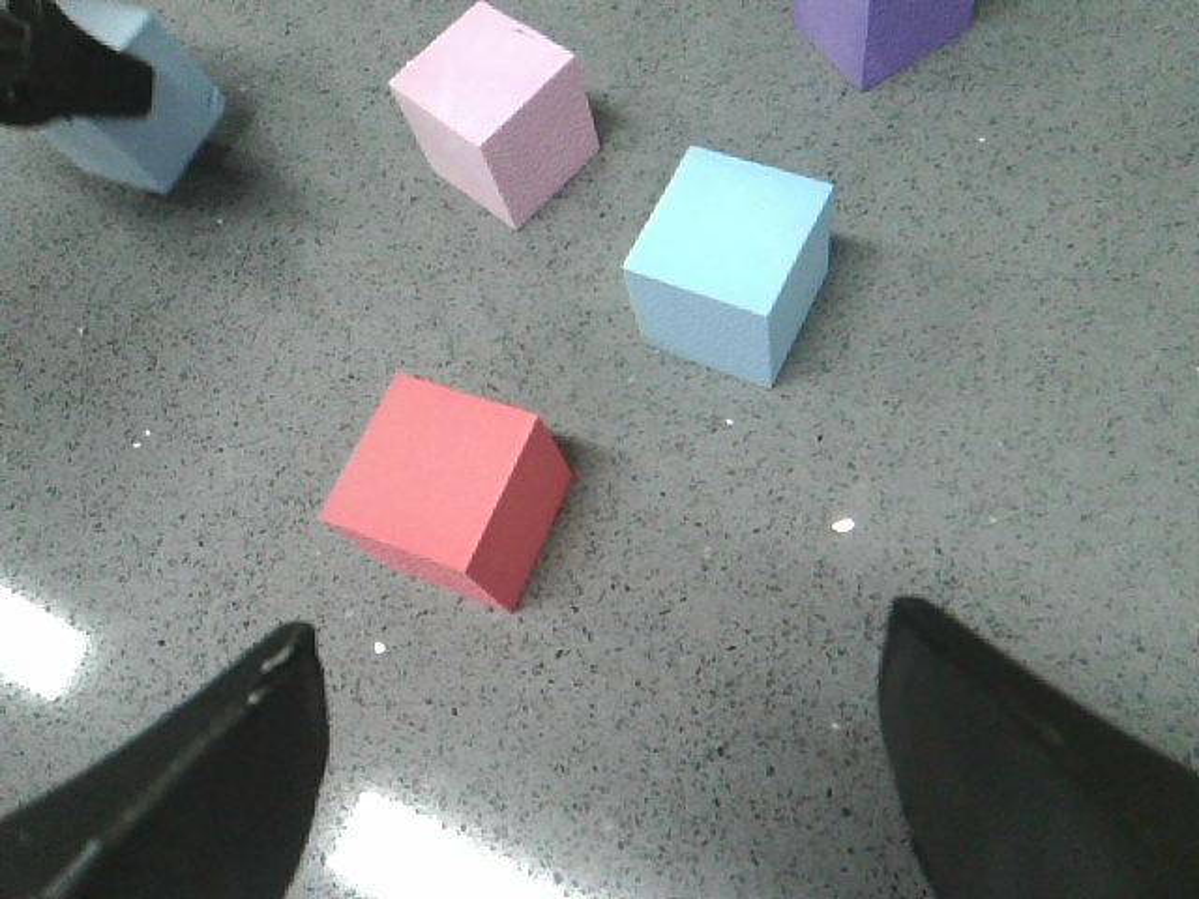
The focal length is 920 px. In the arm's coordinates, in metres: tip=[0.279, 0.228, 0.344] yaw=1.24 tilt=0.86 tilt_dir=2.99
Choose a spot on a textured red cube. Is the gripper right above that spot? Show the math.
Textured red cube: at (456, 478)
Going straight down, the gripper lands at: (755, 830)
Offset right in the image ≈ -0.088 m
Offset up in the image ≈ 0.109 m
Image right, in the arm's axes = (cos(yaw), sin(yaw)) = (cos(1.24), sin(1.24)) = (0.325, 0.946)
Image up, in the arm's axes = (-sin(yaw), cos(yaw)) = (-0.946, 0.325)
Move = offset right * image right + offset up * image up = -0.088 * (0.325, 0.946) + 0.109 * (-0.946, 0.325) = (-0.132, -0.048) m
Target = tip + move = (0.279, 0.228) + (-0.132, -0.048) = (0.147, 0.180) m
Distance to move = sqrt((-0.132)^2 + (-0.048)^2) = 0.140 m
Lined up (within 0.02 m)? 0.140 >= 0.02, so no
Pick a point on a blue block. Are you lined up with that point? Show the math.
Blue block: at (725, 266)
Going straight down, the gripper lands at: (755, 830)
Offset right in the image ≈ 0.011 m (as if seen from straight overhead; perspective puts the point's pixel left of the landing spot)
Offset up in the image ≈ 0.183 m
Image right, in the arm's axes = (cos(yaw), sin(yaw)) = (cos(1.24), sin(1.24)) = (0.325, 0.946)
Image up, in the arm's axes = (-sin(yaw), cos(yaw)) = (-0.946, 0.325)
Move = offset right * image right + offset up * image up = 0.011 * (0.325, 0.946) + 0.183 * (-0.946, 0.325) = (-0.170, 0.070) m
Target = tip + move = (0.279, 0.228) + (-0.170, 0.070) = (0.109, 0.298) m
Distance to move = sqrt((-0.170)^2 + 0.070^2) = 0.184 m
Lined up (within 0.02 m)? 0.184 >= 0.02, so no
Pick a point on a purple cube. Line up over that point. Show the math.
Purple cube: at (868, 38)
Going straight down, the gripper lands at: (755, 830)
Offset right in the image ≈ 0.079 m
Offset up in the image ≈ 0.312 m
Image right, in the arm's axes = (cos(yaw), sin(yaw)) = (cos(1.24), sin(1.24)) = (0.325, 0.946)
Image up, in the arm's axes = (-sin(yaw), cos(yaw)) = (-0.946, 0.325)
Move = offset right * image right + offset up * image up = 0.079 * (0.325, 0.946) + 0.312 * (-0.946, 0.325) = (-0.269, 0.176) m
Target = tip + move = (0.279, 0.228) + (-0.269, 0.176) = (0.010, 0.404) m
Distance to move = sqrt((-0.269)^2 + 0.176^2) = 0.321 m
Lined up already (within 0.02 m)? 0.321 >= 0.02, so no
